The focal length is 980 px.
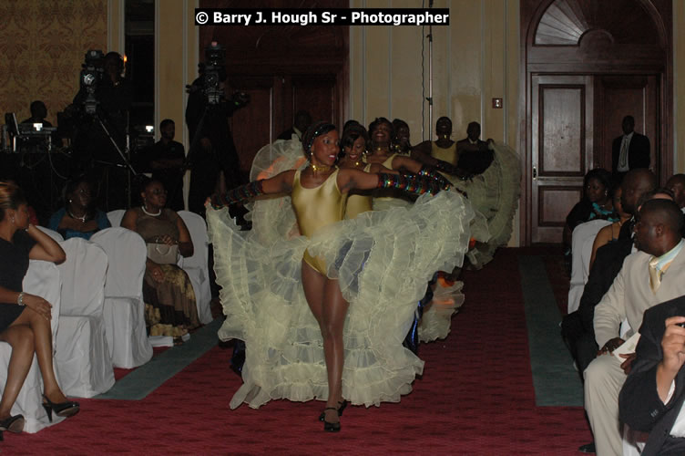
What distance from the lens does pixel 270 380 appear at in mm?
5730

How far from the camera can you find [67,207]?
25.4ft

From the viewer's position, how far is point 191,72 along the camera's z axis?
14.4 m

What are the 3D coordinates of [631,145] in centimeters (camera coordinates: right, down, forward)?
(398, -113, 1348)

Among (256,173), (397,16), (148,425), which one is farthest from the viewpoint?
(397,16)

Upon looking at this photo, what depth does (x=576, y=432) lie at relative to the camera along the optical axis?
16.9ft

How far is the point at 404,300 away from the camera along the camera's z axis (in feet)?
18.3

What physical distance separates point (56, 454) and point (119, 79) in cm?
594

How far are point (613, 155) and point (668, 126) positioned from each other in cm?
106

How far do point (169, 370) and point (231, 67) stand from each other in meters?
8.29

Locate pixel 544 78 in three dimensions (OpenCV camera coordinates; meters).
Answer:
(2.92, -2.15, 14.15)

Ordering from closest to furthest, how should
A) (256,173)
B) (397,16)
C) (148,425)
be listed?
1. (148,425)
2. (256,173)
3. (397,16)

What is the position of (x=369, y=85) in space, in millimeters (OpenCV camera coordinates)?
(392, -2080, 14289)

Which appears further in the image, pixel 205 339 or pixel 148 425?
pixel 205 339

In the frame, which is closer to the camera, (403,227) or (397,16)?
(403,227)

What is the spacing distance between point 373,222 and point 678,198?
2.36 m

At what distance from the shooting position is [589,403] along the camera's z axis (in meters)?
4.12

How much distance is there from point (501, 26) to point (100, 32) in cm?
585

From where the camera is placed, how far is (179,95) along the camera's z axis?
14398 millimetres

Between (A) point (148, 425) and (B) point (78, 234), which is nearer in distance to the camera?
(A) point (148, 425)

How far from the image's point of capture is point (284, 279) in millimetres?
5801

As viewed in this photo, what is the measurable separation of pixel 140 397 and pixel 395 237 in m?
1.95

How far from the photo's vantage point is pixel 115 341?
7023 mm
